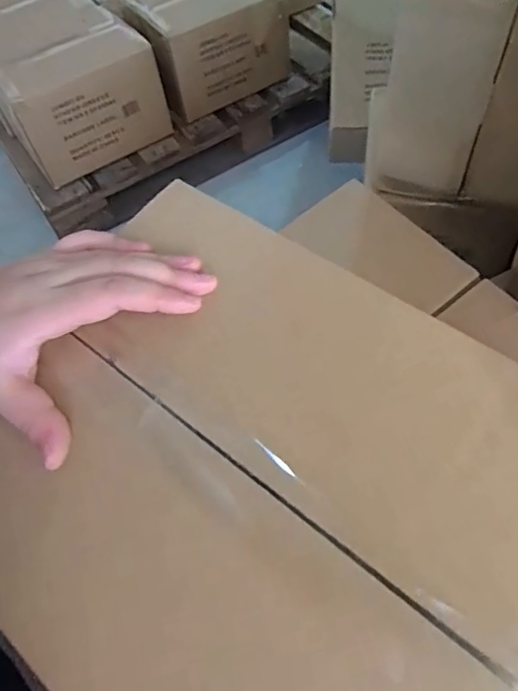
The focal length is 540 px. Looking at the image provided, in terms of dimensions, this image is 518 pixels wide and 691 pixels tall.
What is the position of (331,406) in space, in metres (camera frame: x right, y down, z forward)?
(0.038, 0.031, 0.282)

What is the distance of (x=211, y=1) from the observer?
3.803 ft

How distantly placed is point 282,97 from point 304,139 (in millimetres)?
122

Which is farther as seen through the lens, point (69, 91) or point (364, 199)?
point (69, 91)

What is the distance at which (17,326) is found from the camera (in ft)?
0.944

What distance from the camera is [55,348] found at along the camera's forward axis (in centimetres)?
31.1

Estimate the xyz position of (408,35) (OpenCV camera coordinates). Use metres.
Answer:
(0.175, -0.363, 0.598)

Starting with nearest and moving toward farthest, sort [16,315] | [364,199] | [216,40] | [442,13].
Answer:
1. [16,315]
2. [442,13]
3. [364,199]
4. [216,40]

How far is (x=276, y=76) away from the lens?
1.294 m

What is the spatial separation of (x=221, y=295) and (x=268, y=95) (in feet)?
3.884

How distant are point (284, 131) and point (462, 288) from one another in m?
0.899

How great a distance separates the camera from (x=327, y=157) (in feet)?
4.387

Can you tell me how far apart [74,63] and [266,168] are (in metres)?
0.515

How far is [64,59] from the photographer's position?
3.557 ft

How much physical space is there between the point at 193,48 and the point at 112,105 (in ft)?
0.760

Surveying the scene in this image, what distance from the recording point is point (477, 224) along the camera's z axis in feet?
2.711

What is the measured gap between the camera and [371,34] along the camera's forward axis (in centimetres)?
102.1

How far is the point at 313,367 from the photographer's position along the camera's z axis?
0.949 feet

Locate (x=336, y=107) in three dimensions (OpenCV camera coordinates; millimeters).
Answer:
(172, -531, 1156)

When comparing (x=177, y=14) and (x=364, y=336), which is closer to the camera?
(x=364, y=336)

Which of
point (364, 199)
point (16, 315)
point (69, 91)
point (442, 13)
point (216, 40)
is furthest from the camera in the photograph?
point (216, 40)

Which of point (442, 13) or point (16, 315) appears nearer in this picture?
point (16, 315)

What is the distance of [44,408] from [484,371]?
226 mm
